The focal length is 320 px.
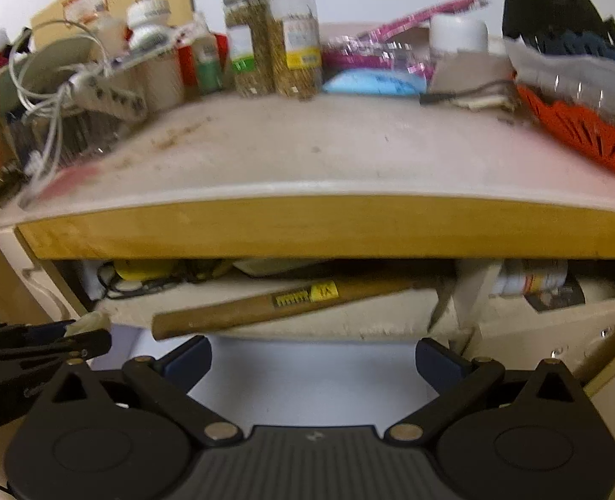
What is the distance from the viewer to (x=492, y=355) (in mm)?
264

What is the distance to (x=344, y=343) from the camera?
0.394m

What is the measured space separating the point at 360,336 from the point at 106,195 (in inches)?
10.46

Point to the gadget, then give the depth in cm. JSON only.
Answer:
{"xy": [86, 320], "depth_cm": 19.4}

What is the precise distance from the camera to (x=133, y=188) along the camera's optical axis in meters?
0.209

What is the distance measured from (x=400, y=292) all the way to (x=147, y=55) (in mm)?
414

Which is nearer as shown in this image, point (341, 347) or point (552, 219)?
point (552, 219)

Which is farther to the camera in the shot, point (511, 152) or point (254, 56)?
point (254, 56)

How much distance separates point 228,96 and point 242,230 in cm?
29.3

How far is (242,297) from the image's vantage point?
0.355 metres

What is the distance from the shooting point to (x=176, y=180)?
0.682 ft

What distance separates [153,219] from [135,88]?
0.254 meters

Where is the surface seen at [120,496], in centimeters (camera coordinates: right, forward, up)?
(-3.0, 3.2, -3.8)

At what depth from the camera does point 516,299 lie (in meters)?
0.306

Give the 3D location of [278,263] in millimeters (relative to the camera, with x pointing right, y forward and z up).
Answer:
(-32, 348, -15)

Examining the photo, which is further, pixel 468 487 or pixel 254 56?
pixel 254 56

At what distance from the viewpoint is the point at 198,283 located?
1.223 ft

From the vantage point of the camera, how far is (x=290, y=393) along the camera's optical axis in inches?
13.76
